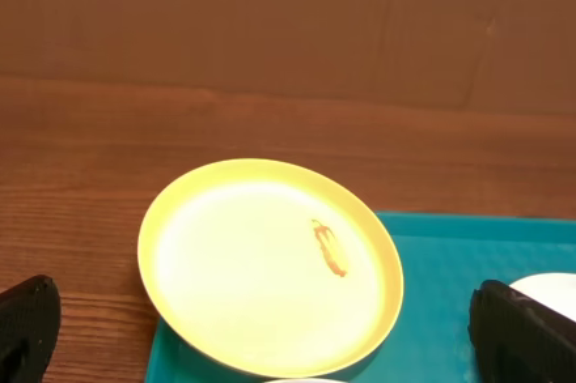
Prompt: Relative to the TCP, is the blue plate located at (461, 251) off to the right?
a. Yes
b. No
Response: a

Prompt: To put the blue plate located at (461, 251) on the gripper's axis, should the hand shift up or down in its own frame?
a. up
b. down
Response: b

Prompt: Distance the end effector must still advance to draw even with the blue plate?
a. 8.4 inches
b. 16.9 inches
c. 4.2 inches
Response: a

